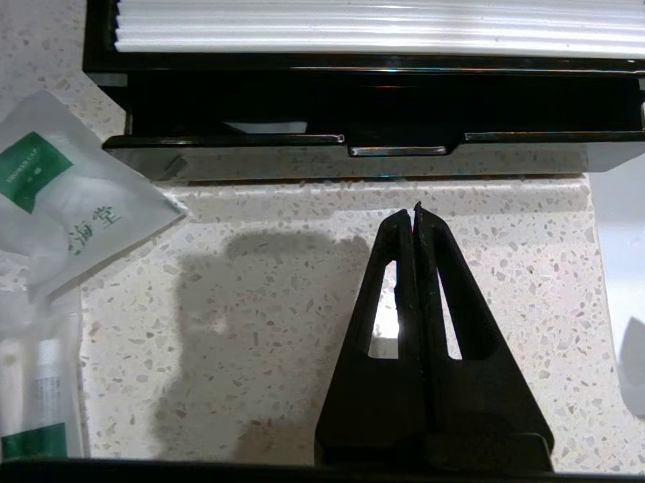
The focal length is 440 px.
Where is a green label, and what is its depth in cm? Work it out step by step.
Pixel: (25, 182)
Opposite edges: (3, 195), (48, 142)
Size in the image = √((48 - 3)² + (195 - 142)²) = 70 px
Physical size ≈ 2.8 cm
Depth = focal length · physical size / size in the image = 440 · 2.8 / 70 = 17.6 cm
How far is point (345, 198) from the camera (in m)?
0.21
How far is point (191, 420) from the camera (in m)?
0.19
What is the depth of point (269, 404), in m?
0.19
